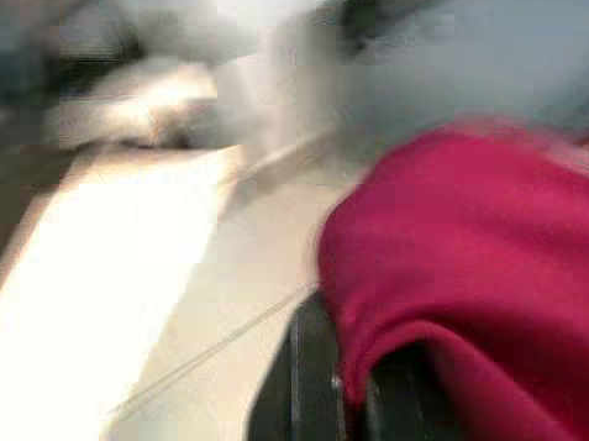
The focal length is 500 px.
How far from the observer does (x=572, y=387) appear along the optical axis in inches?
2.91

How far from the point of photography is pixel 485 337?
76 millimetres

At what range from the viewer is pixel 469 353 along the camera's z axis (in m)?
0.070

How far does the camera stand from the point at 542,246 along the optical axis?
0.094 metres

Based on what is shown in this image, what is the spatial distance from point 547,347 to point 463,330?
13 mm

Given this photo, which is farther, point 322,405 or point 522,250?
point 522,250

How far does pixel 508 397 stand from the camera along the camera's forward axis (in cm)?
6.8

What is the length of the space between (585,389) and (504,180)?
0.045 meters

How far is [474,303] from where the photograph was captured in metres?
0.077

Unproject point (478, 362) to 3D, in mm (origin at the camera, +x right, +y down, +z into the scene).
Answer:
(26, 20, 70)

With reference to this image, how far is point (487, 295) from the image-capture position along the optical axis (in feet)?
0.257

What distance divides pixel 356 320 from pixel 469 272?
0.024m

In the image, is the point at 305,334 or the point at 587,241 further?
the point at 587,241

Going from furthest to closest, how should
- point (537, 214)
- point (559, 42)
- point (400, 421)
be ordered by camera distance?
point (559, 42) → point (537, 214) → point (400, 421)

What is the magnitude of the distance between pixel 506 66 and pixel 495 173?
888mm

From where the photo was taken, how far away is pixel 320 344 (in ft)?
0.232

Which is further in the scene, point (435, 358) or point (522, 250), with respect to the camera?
point (522, 250)

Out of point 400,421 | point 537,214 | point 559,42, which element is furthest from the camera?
point 559,42

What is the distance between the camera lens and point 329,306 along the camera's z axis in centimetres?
7.8

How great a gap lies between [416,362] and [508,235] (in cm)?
3.7

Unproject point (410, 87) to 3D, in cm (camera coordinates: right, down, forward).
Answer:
(20.7, -23.8, 90.0)

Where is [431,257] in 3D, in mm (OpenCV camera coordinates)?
(24, 6, 86)
